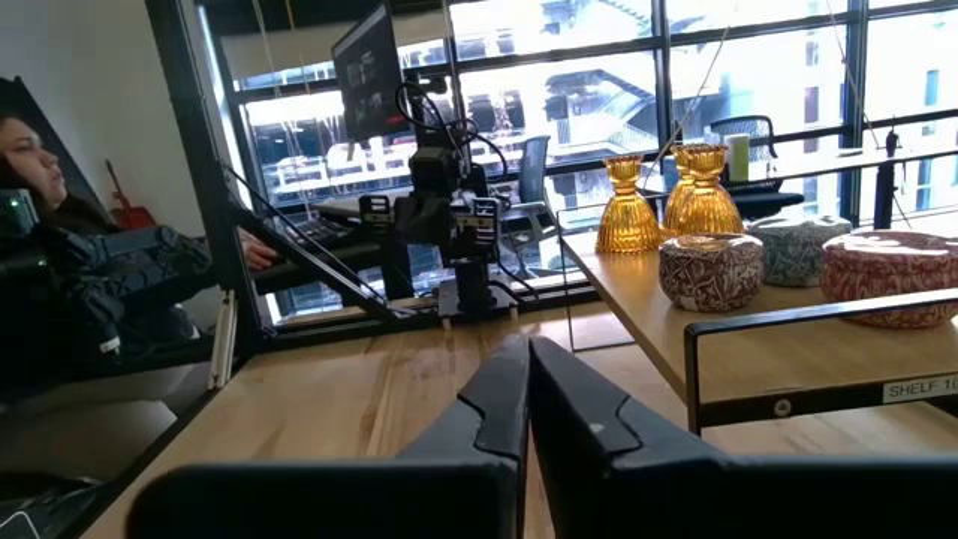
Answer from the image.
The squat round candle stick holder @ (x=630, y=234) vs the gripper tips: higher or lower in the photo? higher
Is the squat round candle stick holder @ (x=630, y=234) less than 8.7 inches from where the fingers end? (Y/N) N
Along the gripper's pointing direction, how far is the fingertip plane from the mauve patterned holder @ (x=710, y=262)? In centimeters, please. 18
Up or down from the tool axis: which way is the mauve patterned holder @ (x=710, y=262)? down
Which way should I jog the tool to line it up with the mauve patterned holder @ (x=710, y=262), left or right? right
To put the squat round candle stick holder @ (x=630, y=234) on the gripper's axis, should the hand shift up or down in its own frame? down
